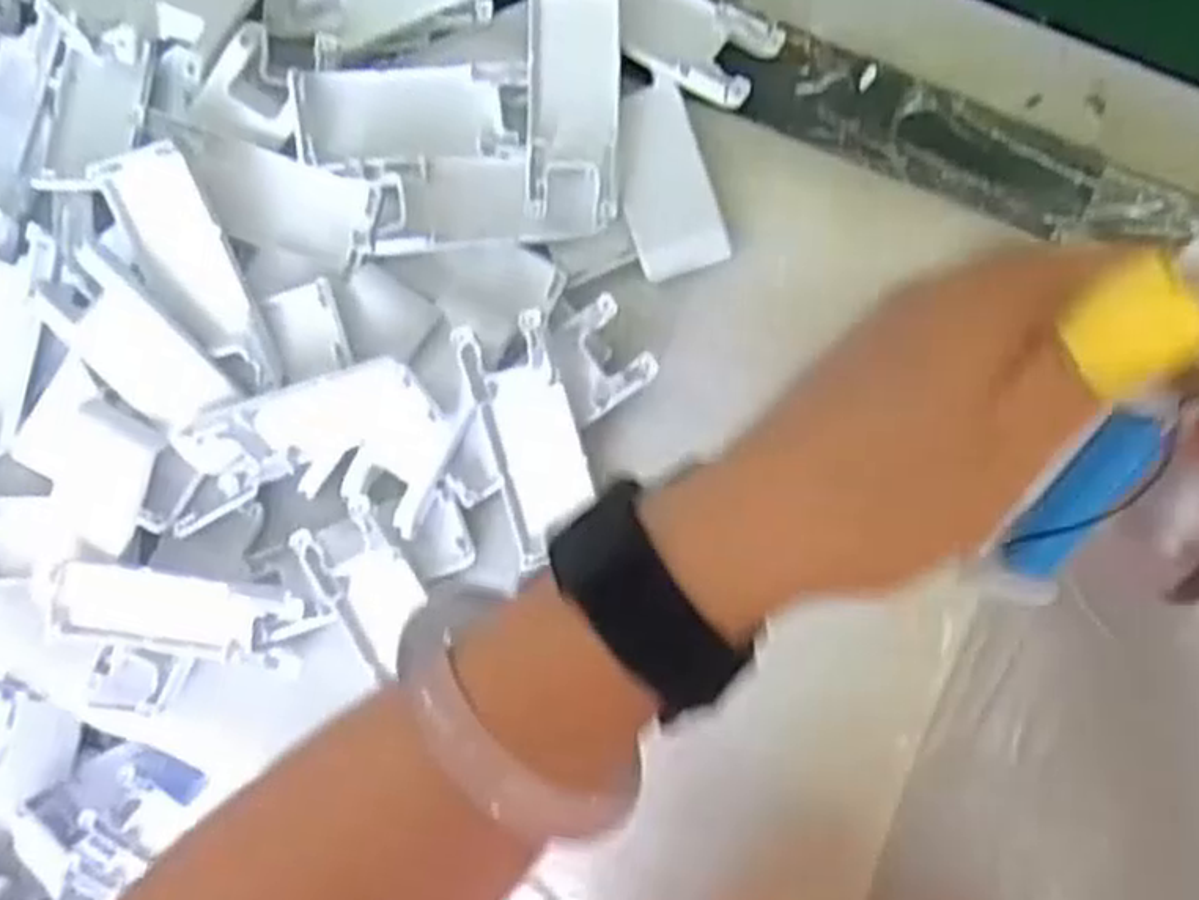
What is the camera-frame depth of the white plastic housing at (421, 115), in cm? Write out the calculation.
Edge pixels: (297, 117), (503, 107)
True size parallel to the image plane ≈ 8.9 cm
Apparent size = sqrt((503 - 297)^2 + (117 - 107)^2) = 206 px
Focal length ≈ 1130 px
Distance = focal length * true size / apparent size = 1130 * 8.9 / 206 = 48.8 cm
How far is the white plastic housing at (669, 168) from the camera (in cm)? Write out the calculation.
Edge pixels: (631, 94), (691, 272)
True size parallel to the image plane ≈ 8.1 cm
Apparent size = sqrt((691 - 631)^2 + (272 - 94)^2) = 188 px
Distance = focal length * true size / apparent size = 1130 * 8.1 / 188 = 48.7 cm
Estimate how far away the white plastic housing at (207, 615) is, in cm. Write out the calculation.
Edge pixels: (46, 583), (330, 621)
True size parallel to the image plane ≈ 12.5 cm
Apparent size = sqrt((330 - 46)^2 + (621 - 583)^2) = 287 px
Distance = focal length * true size / apparent size = 1130 * 12.5 / 287 = 49.2 cm
